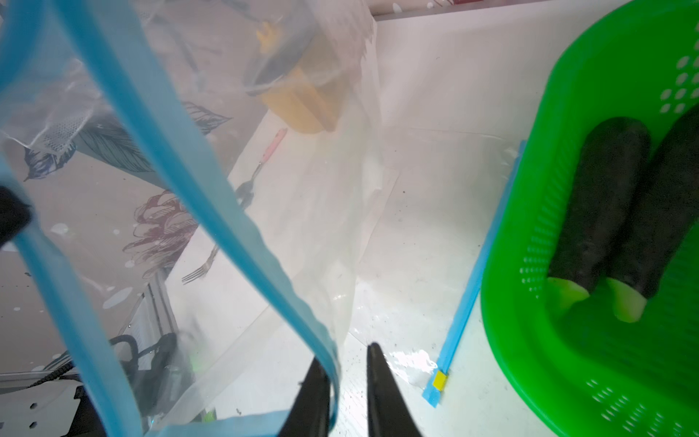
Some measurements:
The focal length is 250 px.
Tell me if the gripper is on the right or left side of the green basket at (588, 363) as shown in the photo.
Left.

Considering only horizontal position, should the eggplant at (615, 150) be moved right or left to be centred in the frame?
Left.

Does forward motion of 0.07 metres put the gripper's fingertips on the near side of the point level with the eggplant?
Yep.

Picture-wise, is the green basket at (588, 363) up or down from the eggplant?
Down.

Is a 0.08 metres forward movement of the gripper going to overshoot the green basket at (588, 363) with the fingertips?
Yep.

